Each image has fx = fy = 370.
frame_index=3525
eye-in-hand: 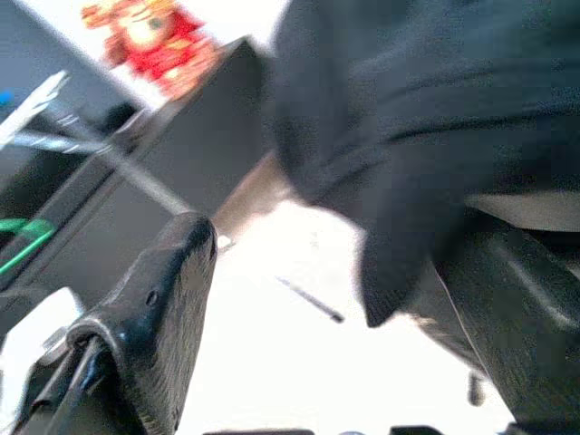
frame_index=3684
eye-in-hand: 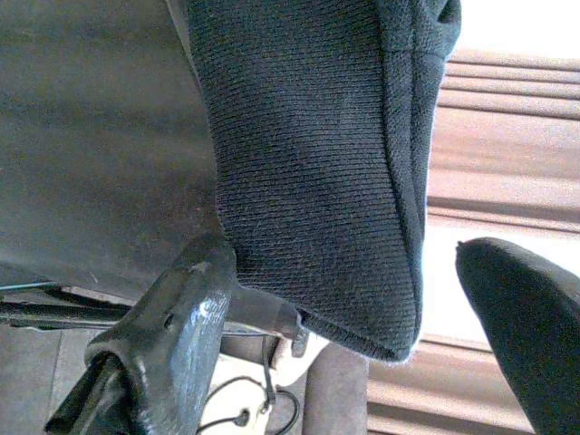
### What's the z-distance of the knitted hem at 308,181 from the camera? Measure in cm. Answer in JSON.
{"result_cm": 10.5}

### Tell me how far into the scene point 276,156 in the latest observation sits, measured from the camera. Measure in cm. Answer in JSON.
{"result_cm": 10.5}

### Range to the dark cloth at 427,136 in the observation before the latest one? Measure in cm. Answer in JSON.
{"result_cm": 7.5}

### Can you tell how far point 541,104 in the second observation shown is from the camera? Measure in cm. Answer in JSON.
{"result_cm": 91.2}

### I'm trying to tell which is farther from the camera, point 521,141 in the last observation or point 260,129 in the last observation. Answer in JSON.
{"result": "point 521,141 in the last observation"}

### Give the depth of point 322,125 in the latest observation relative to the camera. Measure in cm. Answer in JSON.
{"result_cm": 10.6}

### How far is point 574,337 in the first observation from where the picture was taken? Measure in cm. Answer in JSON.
{"result_cm": 5.9}

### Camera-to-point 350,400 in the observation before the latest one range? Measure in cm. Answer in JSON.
{"result_cm": 84.1}

